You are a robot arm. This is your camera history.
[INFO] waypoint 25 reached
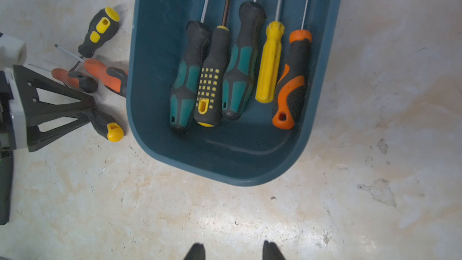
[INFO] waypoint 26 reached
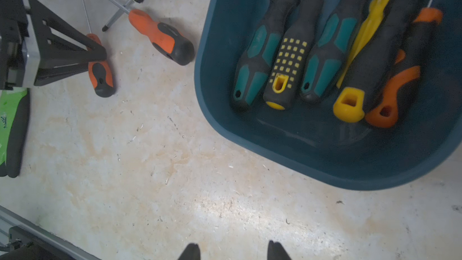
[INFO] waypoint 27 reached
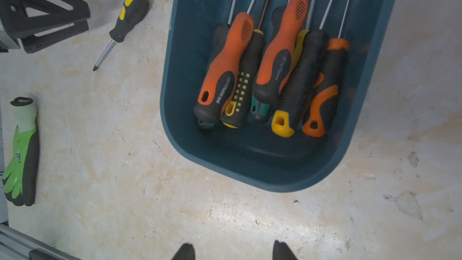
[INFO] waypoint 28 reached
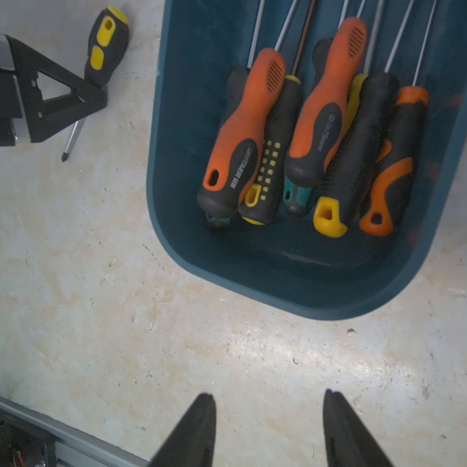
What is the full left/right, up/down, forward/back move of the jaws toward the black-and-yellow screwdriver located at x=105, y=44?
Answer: left by 14.7 cm, up by 13.4 cm, forward by 21.7 cm
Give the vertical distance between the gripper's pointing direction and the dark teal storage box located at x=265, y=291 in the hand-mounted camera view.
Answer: up by 0.2 cm
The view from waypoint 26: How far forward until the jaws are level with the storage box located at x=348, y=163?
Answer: 5.8 cm
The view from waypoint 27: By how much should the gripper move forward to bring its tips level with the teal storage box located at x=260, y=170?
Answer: 7.8 cm
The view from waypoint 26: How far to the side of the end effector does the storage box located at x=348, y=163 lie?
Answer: right by 8.5 cm
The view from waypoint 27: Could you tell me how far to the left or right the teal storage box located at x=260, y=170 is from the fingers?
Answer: right by 2.2 cm
